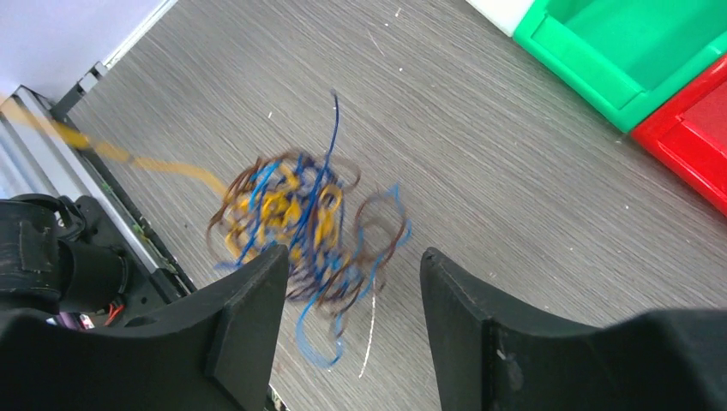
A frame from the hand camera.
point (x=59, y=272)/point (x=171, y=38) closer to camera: point (x=59, y=272)
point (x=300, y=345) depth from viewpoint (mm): 315
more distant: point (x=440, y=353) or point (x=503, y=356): point (x=440, y=353)
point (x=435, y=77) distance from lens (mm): 347
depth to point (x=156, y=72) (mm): 432
